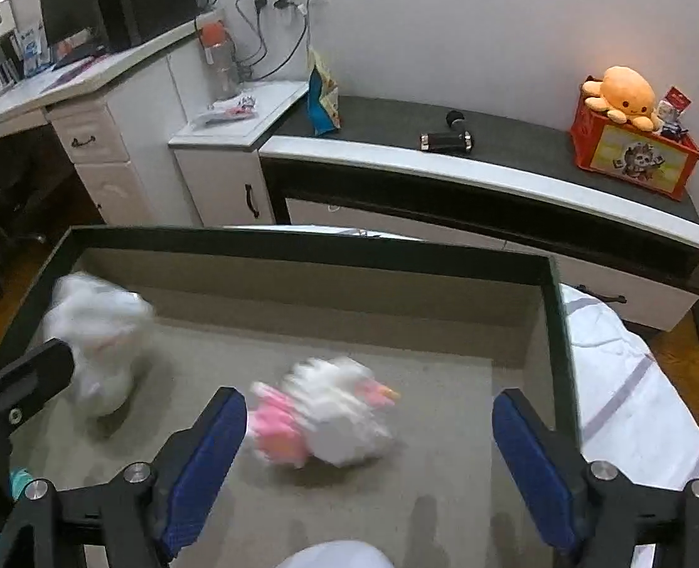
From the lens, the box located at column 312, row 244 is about 18.1 cm away.
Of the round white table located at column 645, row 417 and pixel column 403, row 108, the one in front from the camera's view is the round white table located at column 645, row 417.
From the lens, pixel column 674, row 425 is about 14.5 cm away.
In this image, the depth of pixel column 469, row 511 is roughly 14.0 cm.
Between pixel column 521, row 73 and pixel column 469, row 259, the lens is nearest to pixel column 469, row 259.
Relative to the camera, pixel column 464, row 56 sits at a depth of 89.9 cm.
